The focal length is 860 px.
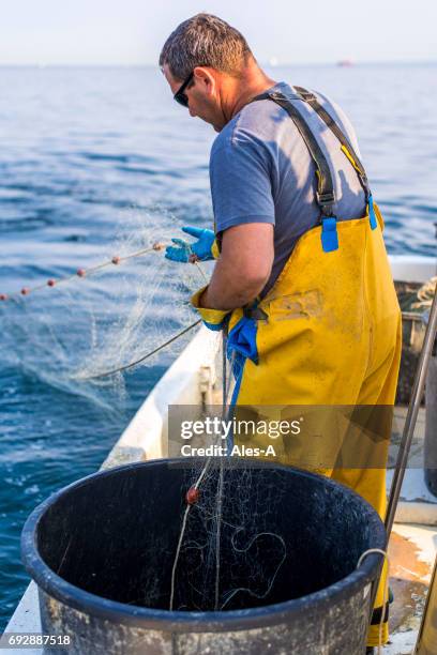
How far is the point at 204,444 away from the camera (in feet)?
12.5

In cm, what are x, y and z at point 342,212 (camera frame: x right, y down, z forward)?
(37, -35, 262)

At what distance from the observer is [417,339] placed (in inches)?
211

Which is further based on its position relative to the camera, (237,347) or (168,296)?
(168,296)

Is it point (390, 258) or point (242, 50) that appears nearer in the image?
point (242, 50)

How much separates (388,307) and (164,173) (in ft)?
61.1

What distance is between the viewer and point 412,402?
254cm

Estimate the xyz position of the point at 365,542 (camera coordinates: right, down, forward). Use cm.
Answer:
(38, 55, 221)

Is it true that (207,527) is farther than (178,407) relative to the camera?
No

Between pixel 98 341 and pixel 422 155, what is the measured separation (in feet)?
70.2

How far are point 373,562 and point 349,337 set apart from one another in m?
0.81

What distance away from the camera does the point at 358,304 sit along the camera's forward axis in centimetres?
262

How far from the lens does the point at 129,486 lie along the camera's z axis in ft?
8.34

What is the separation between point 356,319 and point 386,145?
96.9ft

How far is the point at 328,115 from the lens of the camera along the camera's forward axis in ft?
8.95

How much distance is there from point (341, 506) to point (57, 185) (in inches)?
700

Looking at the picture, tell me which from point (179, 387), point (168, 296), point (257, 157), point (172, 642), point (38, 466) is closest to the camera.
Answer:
point (172, 642)

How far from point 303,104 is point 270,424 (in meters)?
0.99

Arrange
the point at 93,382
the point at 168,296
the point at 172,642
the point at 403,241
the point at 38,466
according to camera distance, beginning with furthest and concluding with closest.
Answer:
the point at 403,241 → the point at 93,382 → the point at 38,466 → the point at 168,296 → the point at 172,642

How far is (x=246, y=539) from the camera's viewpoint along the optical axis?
2.67m

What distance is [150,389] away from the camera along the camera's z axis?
26.8ft

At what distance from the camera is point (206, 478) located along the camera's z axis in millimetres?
2619

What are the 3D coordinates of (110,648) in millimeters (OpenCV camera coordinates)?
(-229, 683, 1843)
